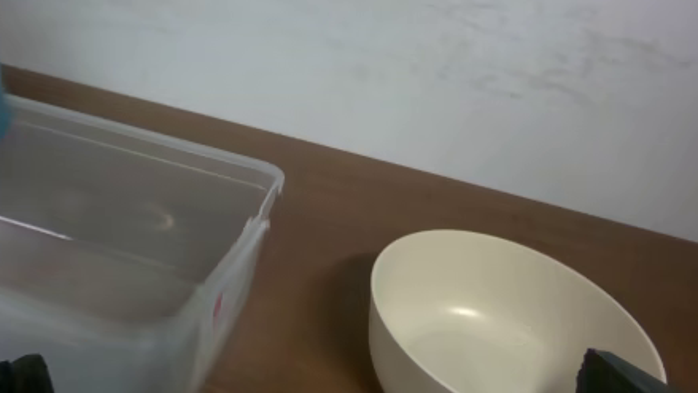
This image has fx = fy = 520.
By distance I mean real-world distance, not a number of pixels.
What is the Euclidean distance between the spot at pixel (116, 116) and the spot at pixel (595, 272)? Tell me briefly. About 0.540 m.
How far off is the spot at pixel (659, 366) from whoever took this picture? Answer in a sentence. It's about 0.289 m away.
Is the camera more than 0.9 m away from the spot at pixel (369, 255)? nope
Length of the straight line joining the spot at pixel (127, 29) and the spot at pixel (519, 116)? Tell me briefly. Approximately 0.474 m.
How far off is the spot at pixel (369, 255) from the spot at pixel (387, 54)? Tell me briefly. About 0.244 m apart.
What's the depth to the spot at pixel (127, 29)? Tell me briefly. 0.609 m from the camera.
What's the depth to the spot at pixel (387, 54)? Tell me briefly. 0.579 m from the camera.
